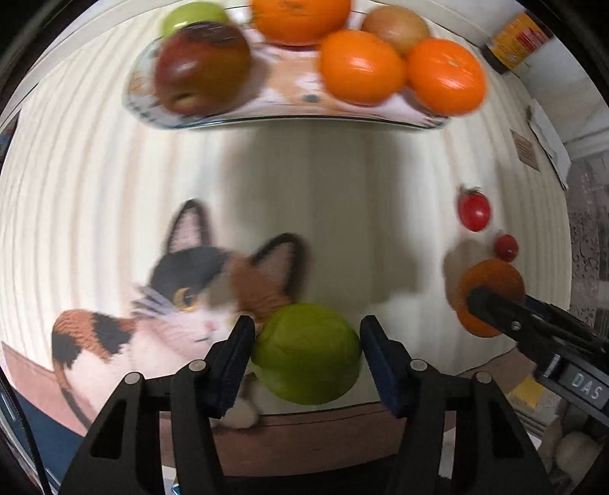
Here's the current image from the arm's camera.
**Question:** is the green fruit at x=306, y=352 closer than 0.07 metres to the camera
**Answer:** No.

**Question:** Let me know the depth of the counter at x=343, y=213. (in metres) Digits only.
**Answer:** 0.150

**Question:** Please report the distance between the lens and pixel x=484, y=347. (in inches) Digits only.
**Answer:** 6.6

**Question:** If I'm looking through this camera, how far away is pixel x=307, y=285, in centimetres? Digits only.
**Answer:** 14.6

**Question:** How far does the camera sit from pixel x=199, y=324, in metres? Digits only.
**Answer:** 0.136

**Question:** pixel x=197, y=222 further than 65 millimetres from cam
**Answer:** Yes.

